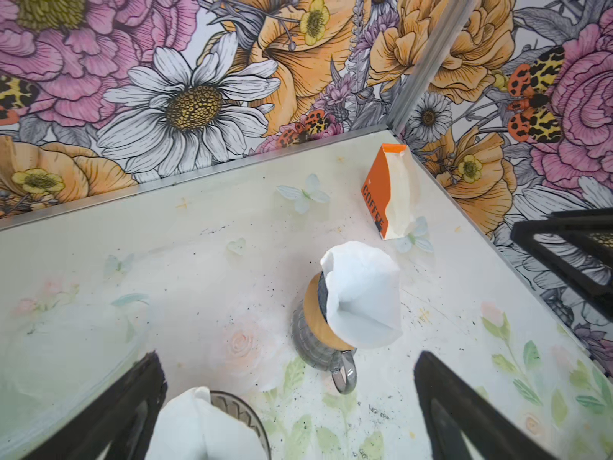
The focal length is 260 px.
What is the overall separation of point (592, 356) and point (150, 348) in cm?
83.7

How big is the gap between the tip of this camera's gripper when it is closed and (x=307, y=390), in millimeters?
341

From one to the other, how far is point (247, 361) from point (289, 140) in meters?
0.475

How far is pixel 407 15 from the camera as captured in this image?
535mm

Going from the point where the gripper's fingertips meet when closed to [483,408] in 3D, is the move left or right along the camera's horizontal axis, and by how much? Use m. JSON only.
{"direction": "right", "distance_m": 0.053}

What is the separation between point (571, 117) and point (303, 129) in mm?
510

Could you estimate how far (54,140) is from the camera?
37.9cm

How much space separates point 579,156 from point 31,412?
0.926 meters

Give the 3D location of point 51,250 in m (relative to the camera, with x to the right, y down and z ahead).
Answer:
(-0.423, 0.033, 0.404)

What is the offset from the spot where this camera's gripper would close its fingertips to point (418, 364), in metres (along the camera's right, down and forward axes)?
(0.048, -0.001, 0.005)

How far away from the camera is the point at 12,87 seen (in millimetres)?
307

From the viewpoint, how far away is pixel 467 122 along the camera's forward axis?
2.092 feet

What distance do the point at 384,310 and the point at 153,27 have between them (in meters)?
0.459

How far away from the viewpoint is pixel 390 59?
605 mm

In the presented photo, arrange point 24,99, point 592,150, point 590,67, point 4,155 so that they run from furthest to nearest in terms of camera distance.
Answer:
point 592,150 → point 590,67 → point 4,155 → point 24,99

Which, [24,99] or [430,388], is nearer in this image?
[430,388]

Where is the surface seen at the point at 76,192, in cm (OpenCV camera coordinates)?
(-44.1, -6.7, 46.5)

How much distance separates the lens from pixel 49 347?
344 millimetres

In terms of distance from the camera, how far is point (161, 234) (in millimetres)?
457

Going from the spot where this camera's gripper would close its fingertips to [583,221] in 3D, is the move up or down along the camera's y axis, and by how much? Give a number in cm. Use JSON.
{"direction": "up", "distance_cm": 5.4}

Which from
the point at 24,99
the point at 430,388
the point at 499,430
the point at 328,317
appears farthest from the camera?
the point at 24,99

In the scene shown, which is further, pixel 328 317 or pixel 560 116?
pixel 560 116

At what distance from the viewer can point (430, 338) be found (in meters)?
0.471

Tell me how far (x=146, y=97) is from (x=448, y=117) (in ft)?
2.233

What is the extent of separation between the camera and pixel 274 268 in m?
0.471

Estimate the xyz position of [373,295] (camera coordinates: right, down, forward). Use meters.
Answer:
(0.078, 0.072, 0.314)

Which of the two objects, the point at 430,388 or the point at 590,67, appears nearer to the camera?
the point at 430,388
